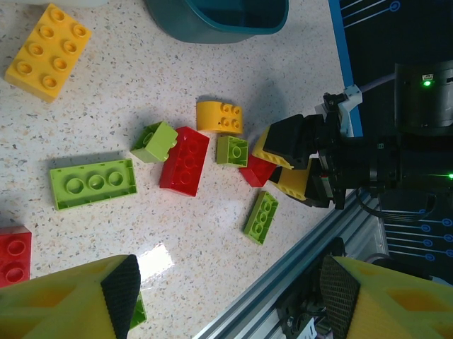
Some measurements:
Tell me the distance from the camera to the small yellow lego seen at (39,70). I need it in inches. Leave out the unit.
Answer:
7.6
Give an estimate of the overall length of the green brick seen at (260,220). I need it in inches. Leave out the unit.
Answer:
2.5
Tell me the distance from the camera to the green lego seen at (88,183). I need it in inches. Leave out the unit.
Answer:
8.6
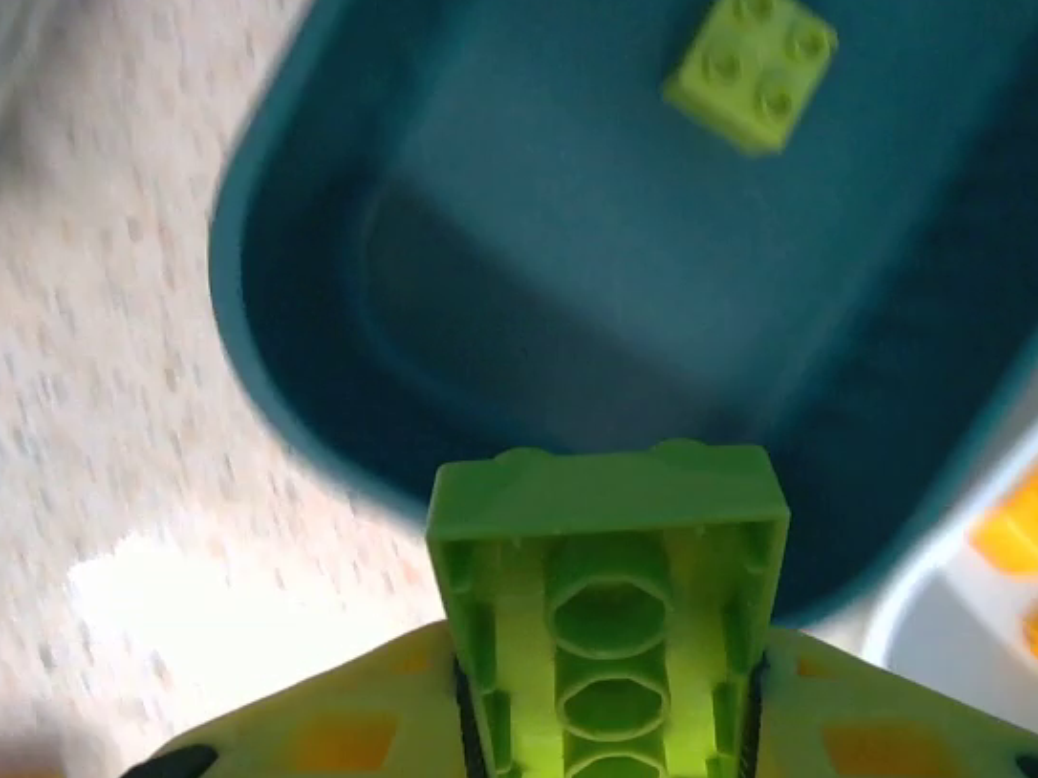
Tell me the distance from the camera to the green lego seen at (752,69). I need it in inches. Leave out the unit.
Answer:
7.3
